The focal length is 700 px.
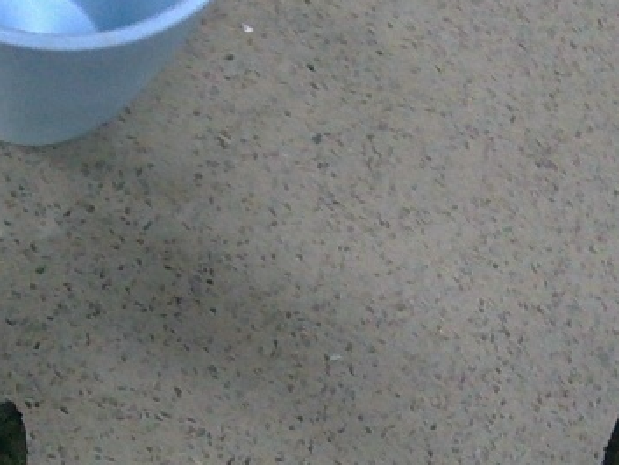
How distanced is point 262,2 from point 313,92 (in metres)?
0.035

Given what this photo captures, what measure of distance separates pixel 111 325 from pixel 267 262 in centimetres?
5.5

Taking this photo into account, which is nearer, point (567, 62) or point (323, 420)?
point (323, 420)

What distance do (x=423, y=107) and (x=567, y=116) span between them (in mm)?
68

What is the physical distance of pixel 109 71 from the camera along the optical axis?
127mm

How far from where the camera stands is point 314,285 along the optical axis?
0.772ft

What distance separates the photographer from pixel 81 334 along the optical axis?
201 millimetres

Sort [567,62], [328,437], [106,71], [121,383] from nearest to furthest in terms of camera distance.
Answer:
1. [106,71]
2. [121,383]
3. [328,437]
4. [567,62]

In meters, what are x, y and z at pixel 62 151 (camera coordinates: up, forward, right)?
(0.024, 0.209, -0.074)

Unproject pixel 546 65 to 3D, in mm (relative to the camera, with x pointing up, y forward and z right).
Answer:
(66, 296, 94)

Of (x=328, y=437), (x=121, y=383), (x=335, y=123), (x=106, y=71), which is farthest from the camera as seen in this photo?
(x=335, y=123)

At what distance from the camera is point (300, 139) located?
0.243m

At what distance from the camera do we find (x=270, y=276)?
0.230 metres

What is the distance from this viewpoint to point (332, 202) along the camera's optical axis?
24.4 centimetres

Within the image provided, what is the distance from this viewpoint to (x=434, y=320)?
252 mm

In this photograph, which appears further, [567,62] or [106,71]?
[567,62]

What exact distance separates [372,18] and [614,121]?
11.5cm

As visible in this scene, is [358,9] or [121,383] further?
[358,9]

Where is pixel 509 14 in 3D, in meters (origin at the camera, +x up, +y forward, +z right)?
(0.085, 0.293, 0.078)

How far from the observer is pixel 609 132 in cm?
30.3

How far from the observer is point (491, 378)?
25.7cm

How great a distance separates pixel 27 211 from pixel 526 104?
0.633 ft

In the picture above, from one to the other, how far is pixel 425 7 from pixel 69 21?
13.2 cm
